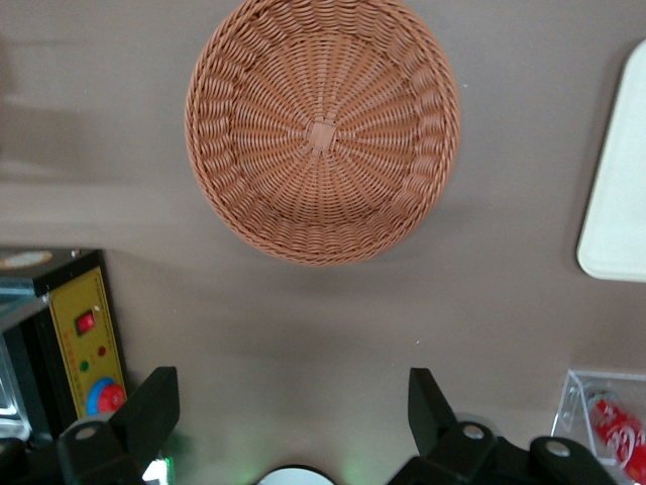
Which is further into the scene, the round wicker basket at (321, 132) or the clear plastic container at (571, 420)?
clear plastic container
